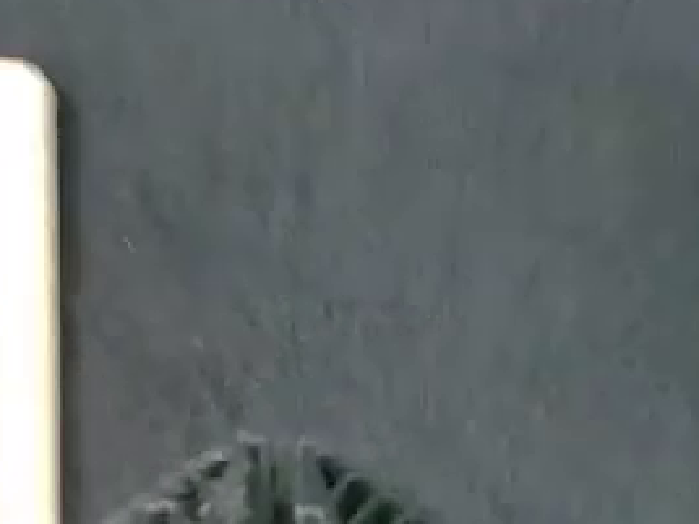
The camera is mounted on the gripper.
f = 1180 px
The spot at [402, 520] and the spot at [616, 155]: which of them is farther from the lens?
The spot at [616, 155]

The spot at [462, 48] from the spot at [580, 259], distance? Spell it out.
Two inches

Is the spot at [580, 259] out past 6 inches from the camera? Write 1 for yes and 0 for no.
1

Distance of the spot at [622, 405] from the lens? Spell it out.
Nine inches

